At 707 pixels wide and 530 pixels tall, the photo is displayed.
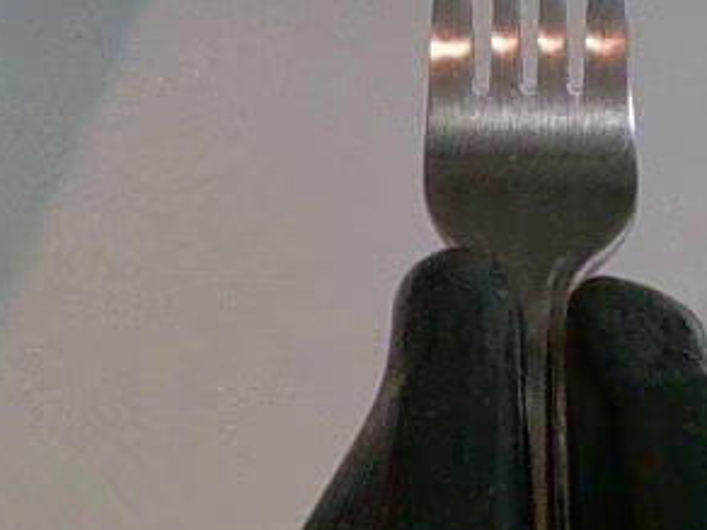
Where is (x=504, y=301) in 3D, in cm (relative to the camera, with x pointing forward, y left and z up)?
(9.3, -1.5, -0.3)

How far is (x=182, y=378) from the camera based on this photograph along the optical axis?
0.22m

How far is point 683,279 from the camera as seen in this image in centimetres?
25.3

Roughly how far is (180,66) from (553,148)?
10.33 inches

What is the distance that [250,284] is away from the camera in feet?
0.82

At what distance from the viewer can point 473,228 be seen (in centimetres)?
11.6

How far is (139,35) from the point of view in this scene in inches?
15.00

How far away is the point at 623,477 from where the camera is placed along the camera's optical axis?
0.219 ft

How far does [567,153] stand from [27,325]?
0.16 m

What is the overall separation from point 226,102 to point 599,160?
0.767ft

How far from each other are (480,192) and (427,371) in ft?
0.15

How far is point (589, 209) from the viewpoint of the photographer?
0.11 meters

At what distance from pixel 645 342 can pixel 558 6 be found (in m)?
0.05

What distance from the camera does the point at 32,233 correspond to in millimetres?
268

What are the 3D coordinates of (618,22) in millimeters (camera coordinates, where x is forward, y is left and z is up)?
(122, -34, 31)

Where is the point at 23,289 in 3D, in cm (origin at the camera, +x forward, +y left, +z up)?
(25.0, 8.1, -0.6)

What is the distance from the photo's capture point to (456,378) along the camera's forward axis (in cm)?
7.6
